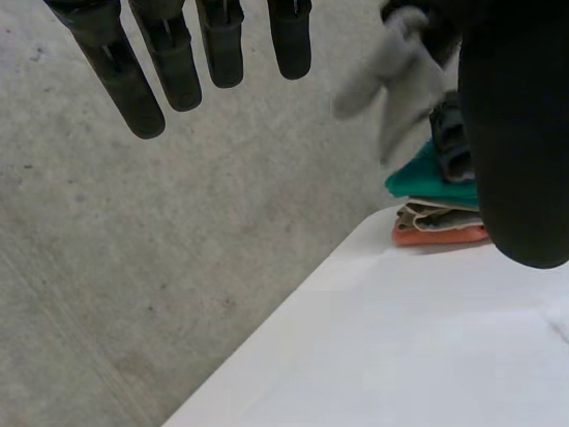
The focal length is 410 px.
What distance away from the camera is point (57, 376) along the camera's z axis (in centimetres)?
55.8

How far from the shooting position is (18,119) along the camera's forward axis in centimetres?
58.7

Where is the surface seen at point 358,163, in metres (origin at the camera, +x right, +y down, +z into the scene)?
(0.185, -0.124, 1.009)

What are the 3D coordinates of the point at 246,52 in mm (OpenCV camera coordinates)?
(-80, -344, 865)

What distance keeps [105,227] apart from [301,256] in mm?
386

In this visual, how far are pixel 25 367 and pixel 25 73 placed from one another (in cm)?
41.5

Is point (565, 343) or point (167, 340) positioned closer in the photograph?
point (565, 343)

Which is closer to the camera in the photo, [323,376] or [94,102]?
[323,376]

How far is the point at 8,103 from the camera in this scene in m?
0.58

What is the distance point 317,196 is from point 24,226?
1.806 feet

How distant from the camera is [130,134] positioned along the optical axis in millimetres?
682

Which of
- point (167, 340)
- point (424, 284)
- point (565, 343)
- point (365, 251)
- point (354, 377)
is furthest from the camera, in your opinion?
point (365, 251)

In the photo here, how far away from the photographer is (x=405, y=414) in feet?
1.22

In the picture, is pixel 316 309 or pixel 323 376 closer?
pixel 323 376

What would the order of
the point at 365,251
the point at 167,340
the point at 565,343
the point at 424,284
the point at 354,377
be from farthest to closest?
1. the point at 365,251
2. the point at 167,340
3. the point at 424,284
4. the point at 354,377
5. the point at 565,343

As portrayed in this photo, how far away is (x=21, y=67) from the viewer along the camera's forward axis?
1.976ft

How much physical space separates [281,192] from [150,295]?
1.097 ft

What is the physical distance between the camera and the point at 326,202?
919mm

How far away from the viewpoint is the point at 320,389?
47.5cm

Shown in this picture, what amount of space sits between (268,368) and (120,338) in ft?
0.74

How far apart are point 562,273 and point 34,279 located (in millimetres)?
654

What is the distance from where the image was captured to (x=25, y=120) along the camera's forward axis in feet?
1.94

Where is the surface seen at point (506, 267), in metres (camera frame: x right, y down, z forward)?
(0.270, 0.065, 0.483)
